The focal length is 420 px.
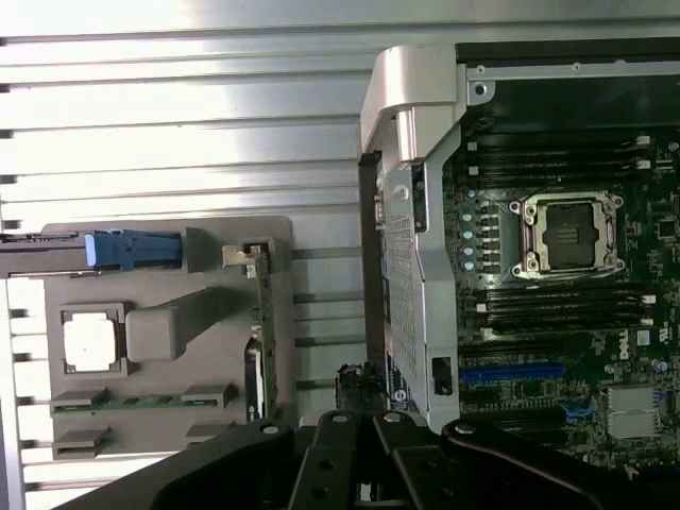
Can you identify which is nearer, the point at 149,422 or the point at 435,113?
the point at 435,113

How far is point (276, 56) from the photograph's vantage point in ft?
1.209

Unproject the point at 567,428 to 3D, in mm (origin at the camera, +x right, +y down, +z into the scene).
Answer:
(204, 151, 370)

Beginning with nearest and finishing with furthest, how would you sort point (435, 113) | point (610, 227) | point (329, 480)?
1. point (329, 480)
2. point (435, 113)
3. point (610, 227)

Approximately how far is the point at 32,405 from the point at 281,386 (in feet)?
0.745

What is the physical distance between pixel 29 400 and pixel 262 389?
0.243m

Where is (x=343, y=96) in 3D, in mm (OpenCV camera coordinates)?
(4, -146, 371)

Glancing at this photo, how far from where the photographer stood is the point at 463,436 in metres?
0.101

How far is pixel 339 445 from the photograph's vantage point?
3.68 inches

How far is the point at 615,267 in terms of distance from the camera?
14.36 inches

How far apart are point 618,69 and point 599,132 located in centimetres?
16.9

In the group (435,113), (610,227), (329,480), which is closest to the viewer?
(329,480)

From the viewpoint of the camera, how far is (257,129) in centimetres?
37.1

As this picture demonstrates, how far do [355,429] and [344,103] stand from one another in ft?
1.063

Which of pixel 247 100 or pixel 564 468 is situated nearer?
pixel 564 468

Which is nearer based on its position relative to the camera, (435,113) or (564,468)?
(564,468)

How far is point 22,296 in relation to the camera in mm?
370

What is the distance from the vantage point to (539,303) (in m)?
0.364

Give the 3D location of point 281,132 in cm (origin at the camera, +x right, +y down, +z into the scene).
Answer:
(-5.2, -11.4, 37.2)

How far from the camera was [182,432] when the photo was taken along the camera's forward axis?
0.372 m

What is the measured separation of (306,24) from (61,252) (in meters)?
0.279

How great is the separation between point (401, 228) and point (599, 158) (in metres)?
0.222

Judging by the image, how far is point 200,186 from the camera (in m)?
0.373
